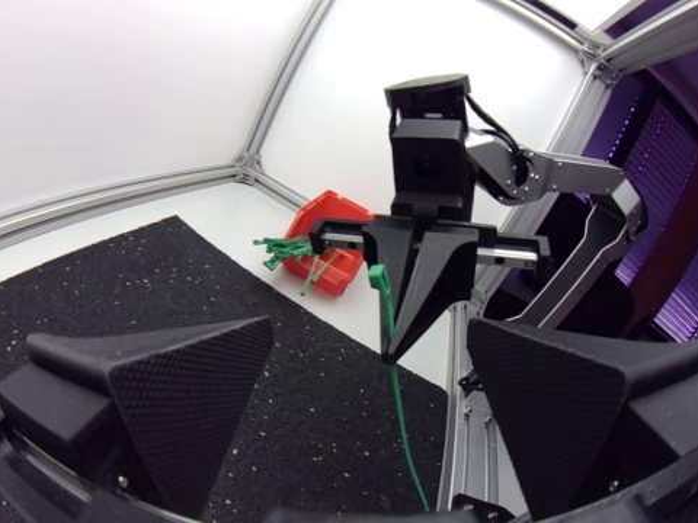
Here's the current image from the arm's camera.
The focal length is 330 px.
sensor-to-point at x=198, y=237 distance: 55.5cm
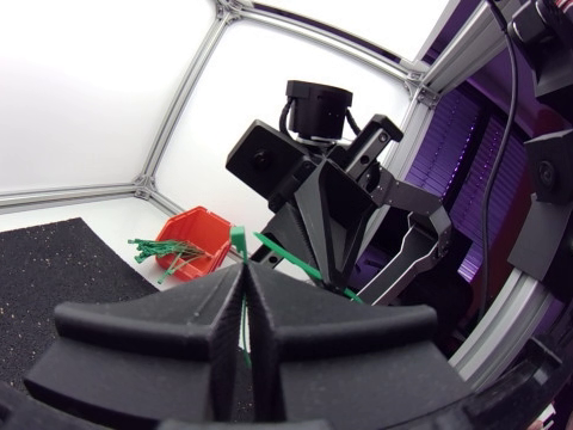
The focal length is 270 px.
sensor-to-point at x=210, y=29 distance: 75.9cm
